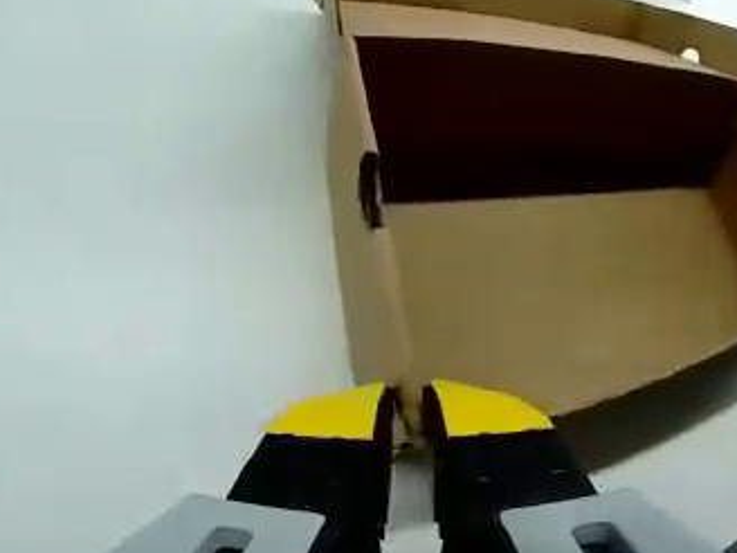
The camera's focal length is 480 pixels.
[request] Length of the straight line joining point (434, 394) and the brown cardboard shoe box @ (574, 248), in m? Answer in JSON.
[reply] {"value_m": 0.18}
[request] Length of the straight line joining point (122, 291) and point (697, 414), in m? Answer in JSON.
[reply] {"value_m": 0.31}
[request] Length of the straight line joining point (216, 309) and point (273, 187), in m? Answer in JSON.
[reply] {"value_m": 0.07}
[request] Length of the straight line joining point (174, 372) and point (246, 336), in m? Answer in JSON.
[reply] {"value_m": 0.04}
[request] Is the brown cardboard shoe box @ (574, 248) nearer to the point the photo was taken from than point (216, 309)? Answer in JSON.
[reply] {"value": false}
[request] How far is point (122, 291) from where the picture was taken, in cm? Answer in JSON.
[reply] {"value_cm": 21}
